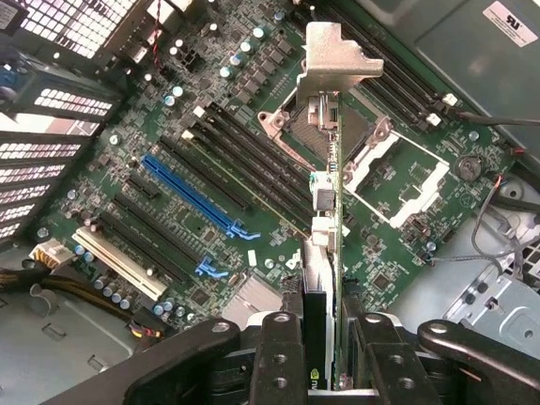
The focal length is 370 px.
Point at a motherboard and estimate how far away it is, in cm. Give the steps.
Pixel: (184, 214)
Opposite edges: (142, 77), (402, 290)
Apparent span = √((402 - 142)² + (290 - 77)²) = 336 px
Physical span ≈ 28.3 cm
Depth = focal length · physical span / apparent span = 370 · 28.3 / 336 = 31.2 cm
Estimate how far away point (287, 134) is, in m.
0.306
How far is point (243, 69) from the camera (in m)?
0.300
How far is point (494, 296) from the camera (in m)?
0.245
